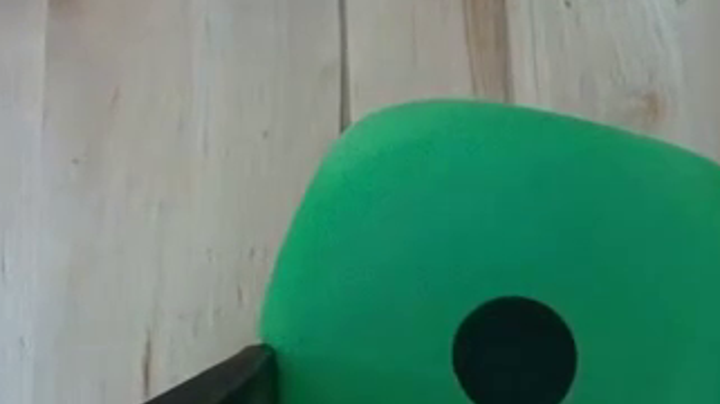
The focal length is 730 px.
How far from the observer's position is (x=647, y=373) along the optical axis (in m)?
0.092

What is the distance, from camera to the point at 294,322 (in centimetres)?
10.4

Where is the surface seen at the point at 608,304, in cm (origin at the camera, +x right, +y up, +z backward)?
(3.4, -1.4, -9.5)

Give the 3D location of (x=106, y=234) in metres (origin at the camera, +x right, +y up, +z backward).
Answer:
(-0.066, -0.009, -0.203)

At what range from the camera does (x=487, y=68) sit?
7.42 inches

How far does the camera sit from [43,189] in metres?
0.210

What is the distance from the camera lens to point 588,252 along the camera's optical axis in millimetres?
97

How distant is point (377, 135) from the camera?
11.0 cm

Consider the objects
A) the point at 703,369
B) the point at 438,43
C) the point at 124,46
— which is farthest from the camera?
the point at 124,46

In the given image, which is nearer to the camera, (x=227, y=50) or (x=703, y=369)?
(x=703, y=369)

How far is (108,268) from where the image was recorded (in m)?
0.201

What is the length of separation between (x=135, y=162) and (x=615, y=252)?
0.477 ft

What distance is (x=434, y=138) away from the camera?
106mm

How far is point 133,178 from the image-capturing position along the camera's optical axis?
0.204m

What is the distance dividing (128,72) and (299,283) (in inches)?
5.02

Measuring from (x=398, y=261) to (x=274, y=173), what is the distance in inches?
3.88

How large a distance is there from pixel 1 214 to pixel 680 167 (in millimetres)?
181

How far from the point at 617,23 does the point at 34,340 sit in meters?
0.174

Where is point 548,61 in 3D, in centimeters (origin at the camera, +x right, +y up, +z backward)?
(4.9, 3.6, -18.5)

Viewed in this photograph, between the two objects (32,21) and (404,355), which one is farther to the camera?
(32,21)

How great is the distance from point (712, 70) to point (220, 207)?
13.1cm

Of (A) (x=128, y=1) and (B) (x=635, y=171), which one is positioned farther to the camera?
(A) (x=128, y=1)

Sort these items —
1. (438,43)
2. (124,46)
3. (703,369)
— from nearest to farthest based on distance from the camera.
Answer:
1. (703,369)
2. (438,43)
3. (124,46)
